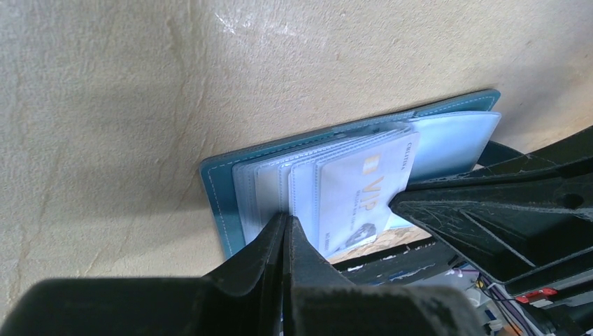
(1) Length of the straight line joining the spot at pixel (353, 234) and the spot at pixel (61, 42), in centimetres? Answer in a sentence.
Solution: The estimated distance from the spot at pixel (61, 42) to the spot at pixel (353, 234) is 16.2 cm.
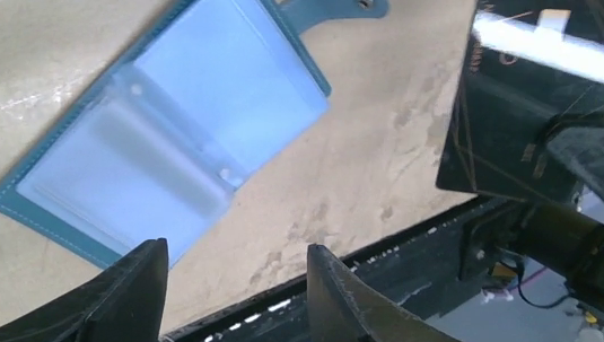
(2) Length of the straight line joining the spot at pixel (362, 322) and the spot at pixel (242, 182), in centimetres? Answer in a sentence.
Solution: The estimated distance from the spot at pixel (242, 182) to the spot at pixel (362, 322) is 19.3 cm.
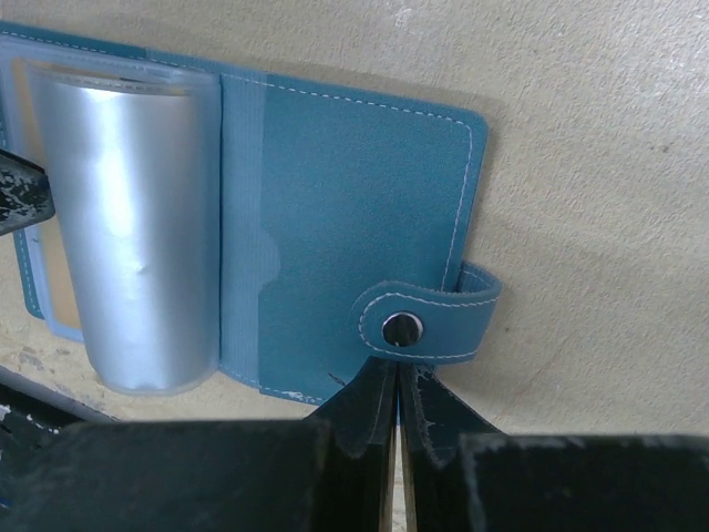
(3) Length of the straight line joining the spot at pixel (551, 336) and the spot at pixel (492, 204), in centimetres? Answer in a sentence.
Solution: The estimated distance from the spot at pixel (492, 204) to the spot at pixel (551, 336) is 4.3 cm.
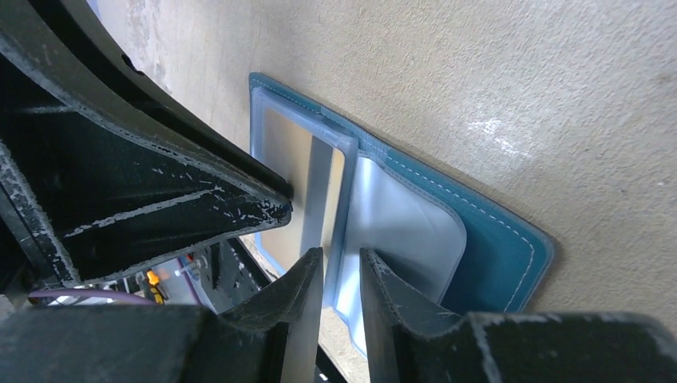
(4) Length of the straight line joining the spot at pixel (299, 51) and the spot at pixel (602, 123), in centimetres? Answer in a sentence.
Solution: The estimated distance from the spot at pixel (602, 123) to the spot at pixel (299, 51) is 11.5 cm.
